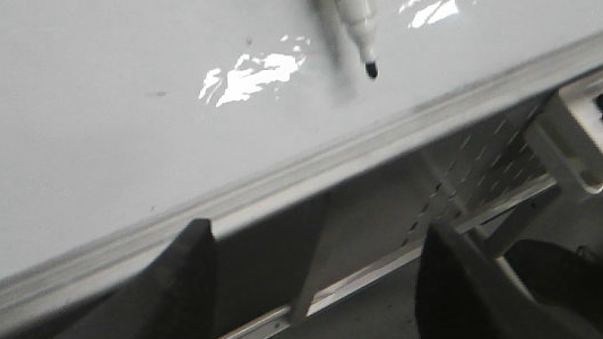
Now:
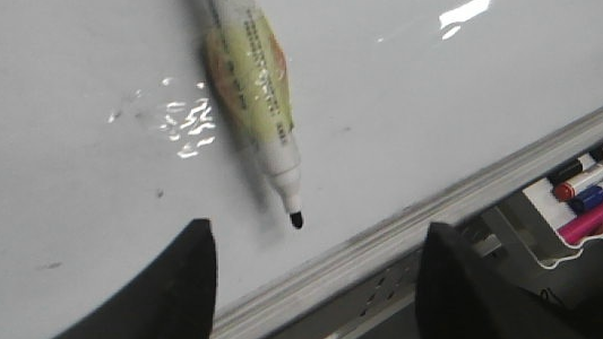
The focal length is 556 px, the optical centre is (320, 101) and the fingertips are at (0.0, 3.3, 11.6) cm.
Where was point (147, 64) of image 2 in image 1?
out of view
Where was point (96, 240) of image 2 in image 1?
[196, 75]
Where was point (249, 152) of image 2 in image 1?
[327, 10]
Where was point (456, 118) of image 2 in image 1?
[519, 1]
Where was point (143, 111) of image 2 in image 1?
out of view
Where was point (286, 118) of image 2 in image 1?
out of view
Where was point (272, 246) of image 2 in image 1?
[345, 103]
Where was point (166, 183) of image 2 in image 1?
[255, 32]
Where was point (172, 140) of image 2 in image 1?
out of view
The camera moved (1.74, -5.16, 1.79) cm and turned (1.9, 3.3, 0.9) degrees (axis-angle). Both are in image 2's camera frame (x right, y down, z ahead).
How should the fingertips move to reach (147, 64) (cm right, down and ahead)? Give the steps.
In image 1: out of view, so can't triangulate
Estimated depth ≈ 20.7 cm
Right of the camera = (x − centre x) × depth ÷ focal length = (147 − 320) × 20.7 ÷ 556 = -6.4 cm
Down from the camera = (y − centre y) × depth ÷ focal length = (64 − 101) × 20.7 ÷ 556 = -1.4 cm
From the fingertips = (right, down, depth) − fingertips = (-6.4, -1.4, 20.7) − (0.0, 3.3, 11.6) = (-6.4, -4.7, 9.1) cm
Is that point where the fingertips would close? no
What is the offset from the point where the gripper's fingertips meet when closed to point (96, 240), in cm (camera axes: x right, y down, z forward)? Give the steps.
In image 1: (196, 75)
Lens distortion: small
Corrected for the turn = (196, 75) rotated by (-1.9, -3.3, -0.9) degrees = (162, 95)
Disparity in y = 95 − 240 = -145 px
Pixels from centre = 95 − 101 = -6 px
Depth = (focal length × move down − pixels from centre × move ahead) ÷ disparity = (556 × (-5.16) − (-6) × 1.79) ÷ (-145) = (-2868.96 − (-10.74)) ÷ (-145) = -2858.22 ÷ (-145) = 19.7 cm
Right of the camera = (x − centre x) × depth ÷ focal length = (96 − 320) × 19.7 ÷ 556 = -7.9 cm
Down from the camera = (y − centre y) × depth ÷ focal length = (240 − 101) × 19.7 ÷ 556 = 4.9 cm
From the fingertips = (right, down, depth) − fingertips = (-7.9, 4.9, 19.7) − (0.0, 3.3, 11.6) = (-7.9, 1.6, 8.1) cm
Is that point where the fingertips would close? no
